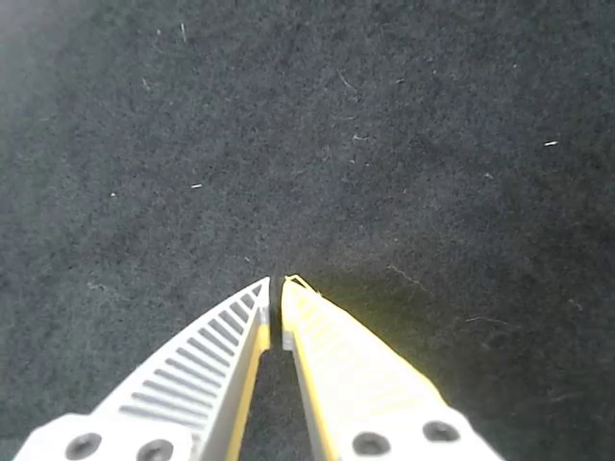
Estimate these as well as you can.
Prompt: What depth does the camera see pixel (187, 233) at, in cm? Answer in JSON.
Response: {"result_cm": 14.2}

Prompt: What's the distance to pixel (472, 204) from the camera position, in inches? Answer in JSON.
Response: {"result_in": 5.6}

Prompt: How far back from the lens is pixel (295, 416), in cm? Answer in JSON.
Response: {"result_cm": 14.2}

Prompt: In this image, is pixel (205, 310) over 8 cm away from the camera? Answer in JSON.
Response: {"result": true}

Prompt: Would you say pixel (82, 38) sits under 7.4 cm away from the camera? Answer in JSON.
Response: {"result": false}

